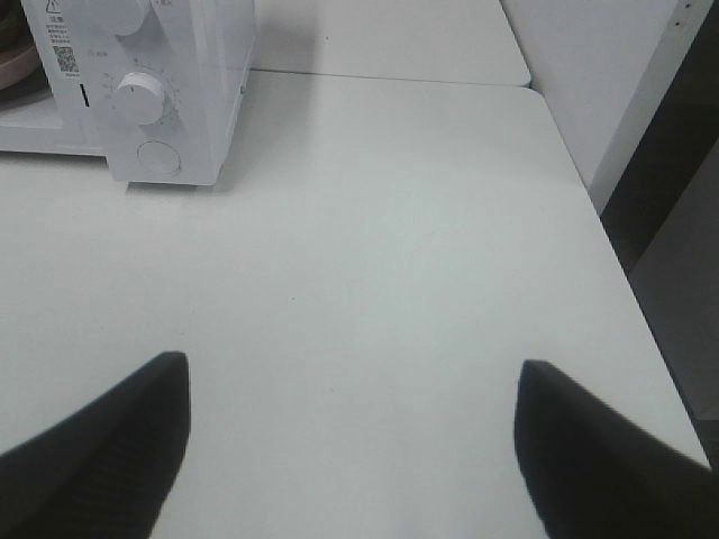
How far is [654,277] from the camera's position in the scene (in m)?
1.22

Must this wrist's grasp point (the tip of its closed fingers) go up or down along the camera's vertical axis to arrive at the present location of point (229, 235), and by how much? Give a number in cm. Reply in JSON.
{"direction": "up", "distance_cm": 4.3}

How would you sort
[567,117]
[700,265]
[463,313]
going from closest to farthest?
[463,313] → [567,117] → [700,265]

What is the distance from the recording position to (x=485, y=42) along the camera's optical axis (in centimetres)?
76.2

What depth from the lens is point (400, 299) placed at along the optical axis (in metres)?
0.44

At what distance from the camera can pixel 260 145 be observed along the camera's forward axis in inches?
22.42

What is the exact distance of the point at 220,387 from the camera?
38.1 cm

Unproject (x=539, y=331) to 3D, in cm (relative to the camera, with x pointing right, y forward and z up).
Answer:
(13.7, 43.1, -6.3)

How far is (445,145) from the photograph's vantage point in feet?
1.94

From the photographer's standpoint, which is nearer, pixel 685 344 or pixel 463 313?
pixel 463 313

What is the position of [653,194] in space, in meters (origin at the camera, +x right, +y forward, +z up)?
(0.609, 1.181, 0.113)

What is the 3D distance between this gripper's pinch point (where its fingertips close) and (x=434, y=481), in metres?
0.26

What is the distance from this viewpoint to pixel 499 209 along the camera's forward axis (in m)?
0.53

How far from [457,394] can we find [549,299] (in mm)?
124

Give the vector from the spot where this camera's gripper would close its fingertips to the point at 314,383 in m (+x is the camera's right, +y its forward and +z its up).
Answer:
(-0.032, 0.267, -0.061)

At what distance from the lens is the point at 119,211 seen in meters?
0.49

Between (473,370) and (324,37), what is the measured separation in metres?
0.51

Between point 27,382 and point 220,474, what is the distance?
0.484 feet

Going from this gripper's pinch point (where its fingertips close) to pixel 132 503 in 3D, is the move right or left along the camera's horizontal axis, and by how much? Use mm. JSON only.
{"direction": "left", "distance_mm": 35}

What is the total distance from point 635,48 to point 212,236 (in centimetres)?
39.3

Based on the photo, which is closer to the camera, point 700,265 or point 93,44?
point 93,44

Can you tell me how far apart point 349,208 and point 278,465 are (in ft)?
0.80

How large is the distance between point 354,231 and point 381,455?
0.659 feet

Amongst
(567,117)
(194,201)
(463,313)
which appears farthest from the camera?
(567,117)

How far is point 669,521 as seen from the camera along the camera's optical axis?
7.4cm

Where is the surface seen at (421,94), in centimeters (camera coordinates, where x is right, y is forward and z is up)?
(7.2, 65.9, 18.1)

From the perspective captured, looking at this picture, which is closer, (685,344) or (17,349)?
(17,349)
